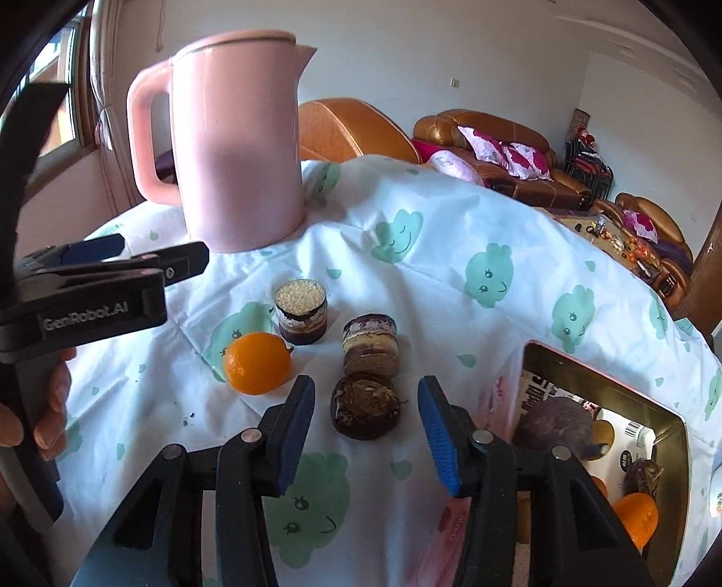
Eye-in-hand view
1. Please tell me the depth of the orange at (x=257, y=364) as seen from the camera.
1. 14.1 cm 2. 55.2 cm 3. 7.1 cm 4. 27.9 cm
1
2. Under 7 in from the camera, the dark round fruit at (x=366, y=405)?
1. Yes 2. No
1
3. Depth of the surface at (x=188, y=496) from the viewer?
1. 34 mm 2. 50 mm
2
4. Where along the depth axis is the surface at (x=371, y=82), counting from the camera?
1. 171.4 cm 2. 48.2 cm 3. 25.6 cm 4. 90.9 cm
1
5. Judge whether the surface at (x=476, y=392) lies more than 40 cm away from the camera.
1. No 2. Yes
1
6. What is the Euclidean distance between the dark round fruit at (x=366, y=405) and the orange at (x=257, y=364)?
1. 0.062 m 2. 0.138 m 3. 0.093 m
1
